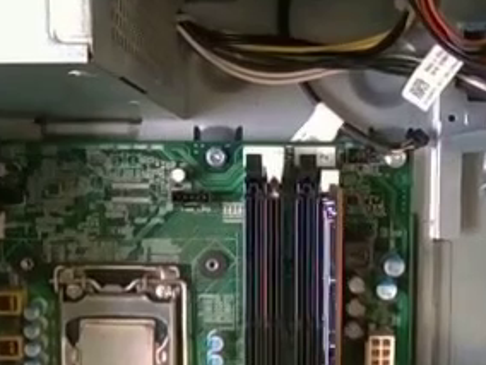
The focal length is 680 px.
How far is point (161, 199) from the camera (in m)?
0.273
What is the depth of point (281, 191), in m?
0.265
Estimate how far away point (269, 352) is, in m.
0.272
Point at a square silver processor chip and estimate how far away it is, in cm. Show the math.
Location: (115, 348)
Endpoints: (74, 359), (154, 359)
Size in the image = 154 - 74 = 80 px
Physical size ≈ 3.2 cm
Distance from the camera = focal length · physical size / size in the image = 680 · 3.2 / 80 = 27.2 cm
